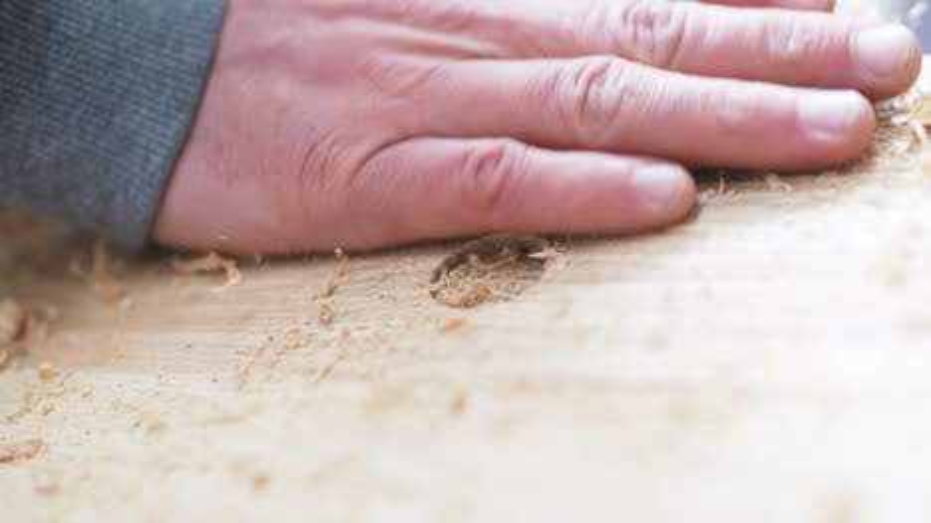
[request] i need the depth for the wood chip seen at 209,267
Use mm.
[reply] roughly 251 mm
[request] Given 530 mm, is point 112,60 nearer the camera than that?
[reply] yes
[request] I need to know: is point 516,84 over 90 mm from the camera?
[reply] yes
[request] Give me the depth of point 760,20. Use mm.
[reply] roughly 212 mm
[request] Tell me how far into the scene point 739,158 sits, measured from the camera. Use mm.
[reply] roughly 204 mm
